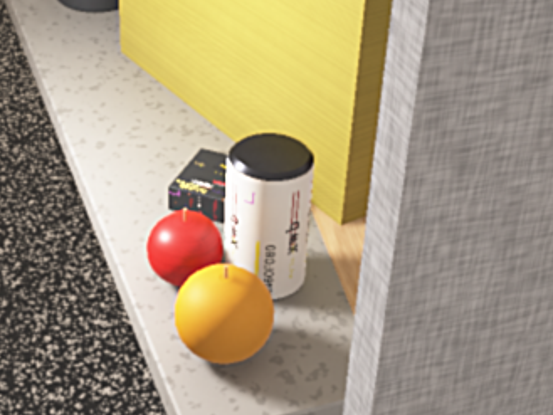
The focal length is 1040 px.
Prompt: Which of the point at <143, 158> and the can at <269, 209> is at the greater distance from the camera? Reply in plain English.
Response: The point at <143, 158> is the more distant one.

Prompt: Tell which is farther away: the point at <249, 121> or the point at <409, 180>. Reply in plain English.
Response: Looks like the point at <249, 121>.

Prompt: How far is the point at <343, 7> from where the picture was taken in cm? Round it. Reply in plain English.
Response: 83 cm from the camera.

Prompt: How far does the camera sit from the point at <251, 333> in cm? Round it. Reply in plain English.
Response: About 74 cm.

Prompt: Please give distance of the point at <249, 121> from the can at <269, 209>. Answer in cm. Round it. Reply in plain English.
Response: ~24 cm

